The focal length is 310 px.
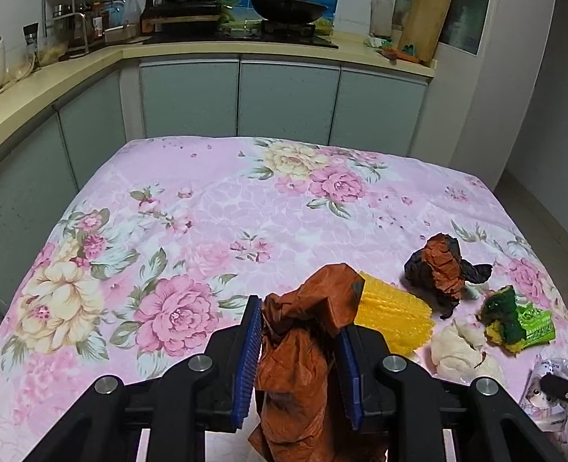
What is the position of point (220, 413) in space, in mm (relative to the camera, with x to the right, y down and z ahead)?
(-15, 42, 61)

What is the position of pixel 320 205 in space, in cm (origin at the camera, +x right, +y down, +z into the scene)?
(4.5, -3.2, 38.1)

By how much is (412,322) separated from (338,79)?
1028 mm

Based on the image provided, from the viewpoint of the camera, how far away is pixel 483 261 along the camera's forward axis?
0.329m

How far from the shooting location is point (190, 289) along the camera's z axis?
0.269 meters

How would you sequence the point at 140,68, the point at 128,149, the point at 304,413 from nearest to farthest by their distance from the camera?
the point at 304,413, the point at 128,149, the point at 140,68

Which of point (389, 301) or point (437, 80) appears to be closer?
point (389, 301)

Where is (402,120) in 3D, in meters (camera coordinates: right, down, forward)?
(0.487, -0.457, 1.154)

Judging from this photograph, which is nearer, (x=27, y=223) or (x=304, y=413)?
(x=304, y=413)

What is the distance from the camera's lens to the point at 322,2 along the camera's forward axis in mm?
1240

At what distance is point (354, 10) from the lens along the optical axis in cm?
127.6

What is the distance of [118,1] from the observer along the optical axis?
1.005 m

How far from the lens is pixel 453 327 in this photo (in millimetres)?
220

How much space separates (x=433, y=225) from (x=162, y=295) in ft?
1.088

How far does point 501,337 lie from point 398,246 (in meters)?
0.158

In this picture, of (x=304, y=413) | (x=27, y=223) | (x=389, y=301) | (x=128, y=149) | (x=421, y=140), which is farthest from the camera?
(x=421, y=140)

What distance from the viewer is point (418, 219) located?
0.381 m

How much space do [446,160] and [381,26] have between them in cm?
80.7

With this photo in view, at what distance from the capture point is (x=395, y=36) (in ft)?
4.086

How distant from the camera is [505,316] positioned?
233 mm

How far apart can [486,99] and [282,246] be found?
97.4 cm

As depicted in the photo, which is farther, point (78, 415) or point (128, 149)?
point (128, 149)

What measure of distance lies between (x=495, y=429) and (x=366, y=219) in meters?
0.335
